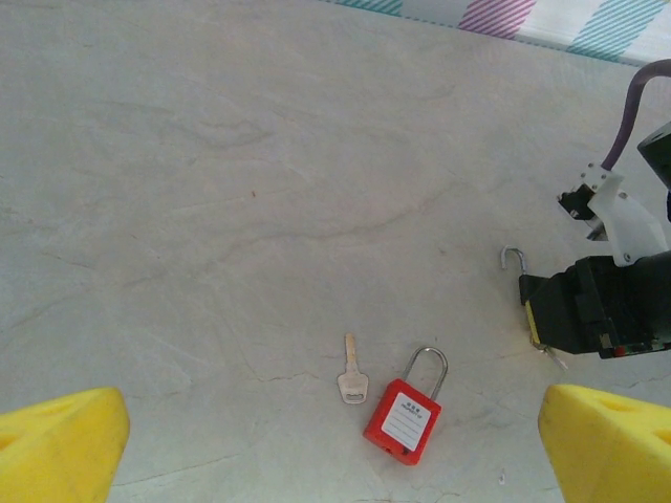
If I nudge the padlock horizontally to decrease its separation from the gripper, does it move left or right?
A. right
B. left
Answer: B. left
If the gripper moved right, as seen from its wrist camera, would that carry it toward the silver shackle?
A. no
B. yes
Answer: B. yes
